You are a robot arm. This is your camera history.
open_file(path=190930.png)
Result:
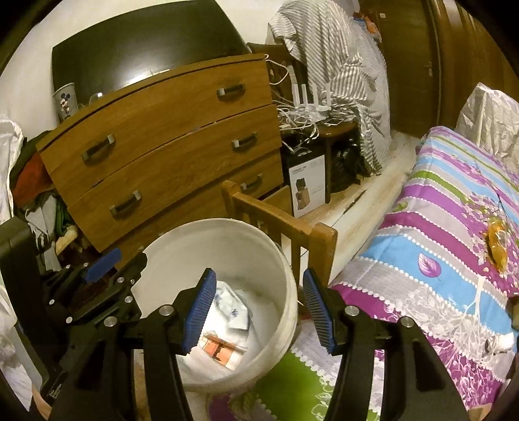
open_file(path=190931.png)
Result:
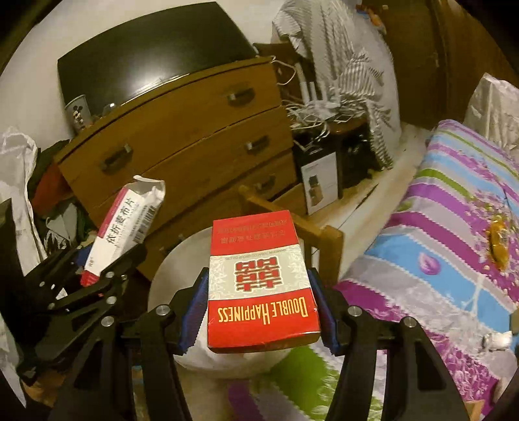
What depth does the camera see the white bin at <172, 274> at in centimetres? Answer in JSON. {"answer_cm": 31.3}
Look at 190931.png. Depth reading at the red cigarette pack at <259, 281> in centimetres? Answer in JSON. {"answer_cm": 9.7}
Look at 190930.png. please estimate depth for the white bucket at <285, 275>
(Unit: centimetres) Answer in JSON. {"answer_cm": 21.1}
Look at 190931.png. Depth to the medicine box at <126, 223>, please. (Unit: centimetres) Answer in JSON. {"answer_cm": 15.8}
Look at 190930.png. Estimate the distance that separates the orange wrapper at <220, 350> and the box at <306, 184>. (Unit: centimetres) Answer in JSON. {"answer_cm": 79.9}
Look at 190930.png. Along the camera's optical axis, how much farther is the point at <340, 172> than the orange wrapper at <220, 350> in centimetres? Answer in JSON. {"answer_cm": 71.9}
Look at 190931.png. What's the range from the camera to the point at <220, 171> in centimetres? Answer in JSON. {"answer_cm": 62.5}
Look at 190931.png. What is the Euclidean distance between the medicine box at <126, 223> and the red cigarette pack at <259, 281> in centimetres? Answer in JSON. {"answer_cm": 14.1}
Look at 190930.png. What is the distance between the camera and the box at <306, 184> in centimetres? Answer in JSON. {"answer_cm": 92.1}
